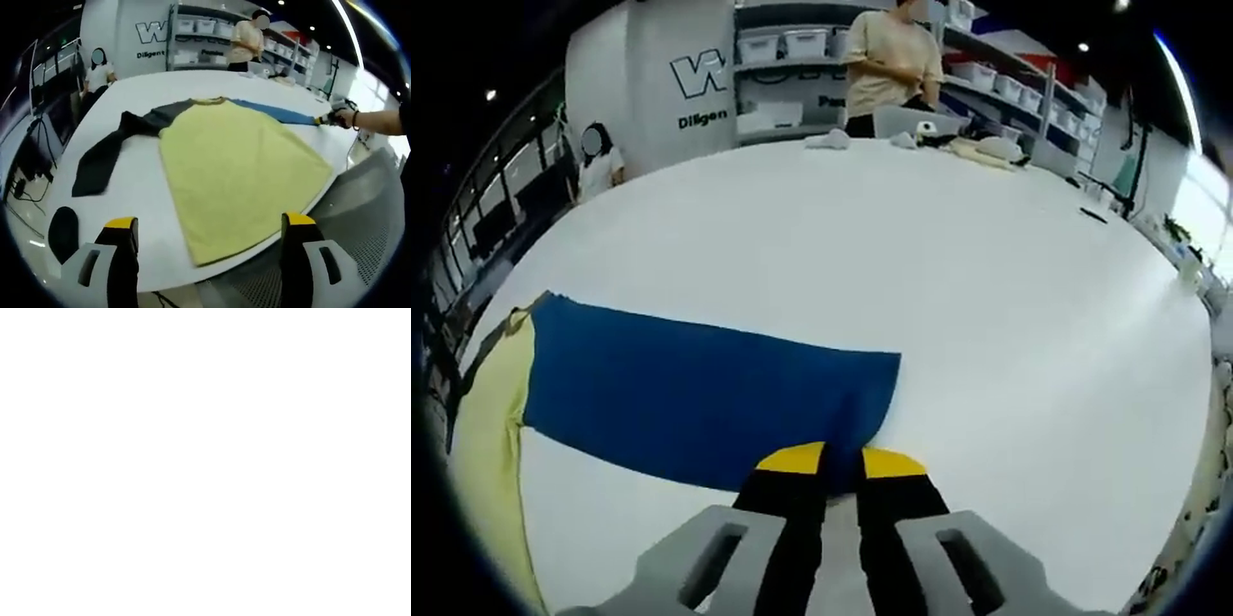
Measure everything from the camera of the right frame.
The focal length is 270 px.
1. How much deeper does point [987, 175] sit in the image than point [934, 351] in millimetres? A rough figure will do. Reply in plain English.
Something like 381 mm.
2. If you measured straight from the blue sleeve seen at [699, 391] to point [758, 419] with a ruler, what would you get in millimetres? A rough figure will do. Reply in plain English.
My estimate is 41 mm.
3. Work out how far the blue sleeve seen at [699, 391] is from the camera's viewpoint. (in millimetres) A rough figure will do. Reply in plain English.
About 138 mm.
